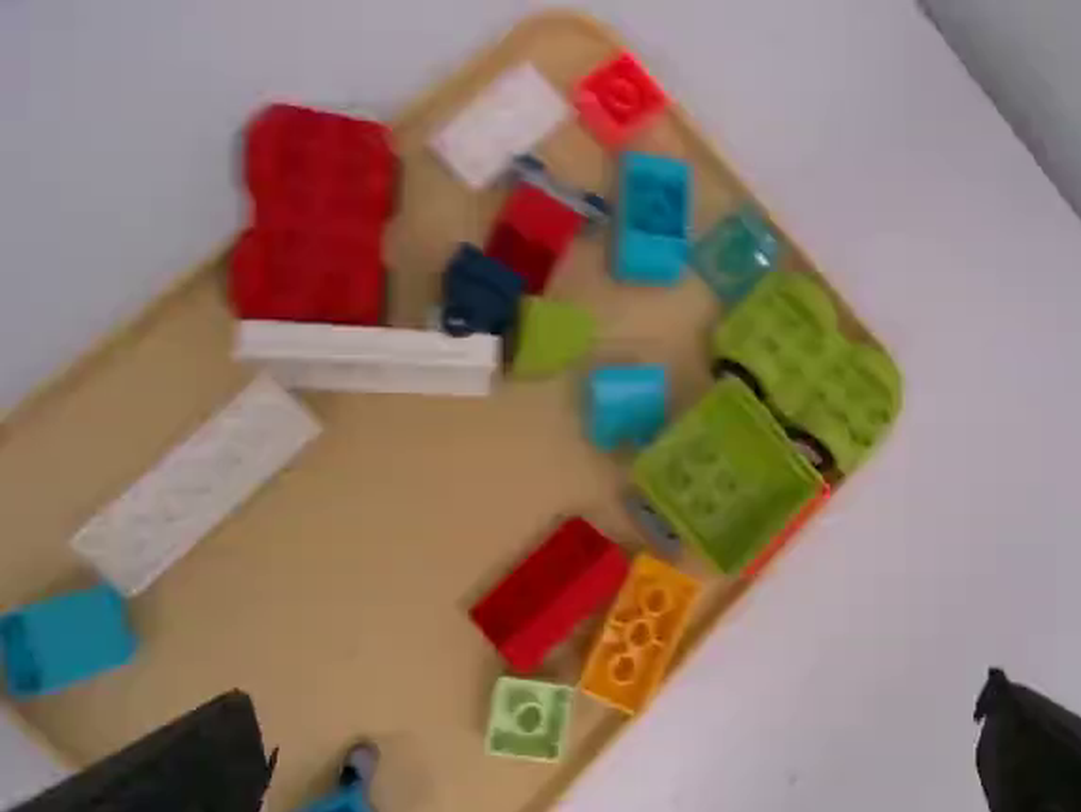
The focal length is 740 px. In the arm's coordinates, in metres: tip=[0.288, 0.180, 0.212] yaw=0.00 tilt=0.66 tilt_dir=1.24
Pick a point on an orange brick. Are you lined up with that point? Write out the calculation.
Orange brick: at (640, 633)
Spot straight below the gripper: (493, 630)
Offset right in the picture ≈ 0.064 m
Offset up in the picture ≈ -0.003 m
Picture right, in the arm's axes = (cos(yaw), sin(yaw)) = (cos(0.00), sin(0.00)) = (1.000, 0.000)
Picture up, in the arm's axes = (-sin(yaw), cos(yaw)) = (0.000, 1.000)
Move = offset right × picture right + offset up × picture up = 0.064 × (1.000, 0.000) + (-0.003) × (0.000, 1.000) = (0.064, -0.003) m
New position = tip + move = (0.288, 0.180) + (0.064, -0.003) = (0.352, 0.177) m
Distance to move = √(0.064² + (-0.003)²) = 0.064 m
Lined up (within 0.02 m)? 0.064 ≥ 0.02, so no
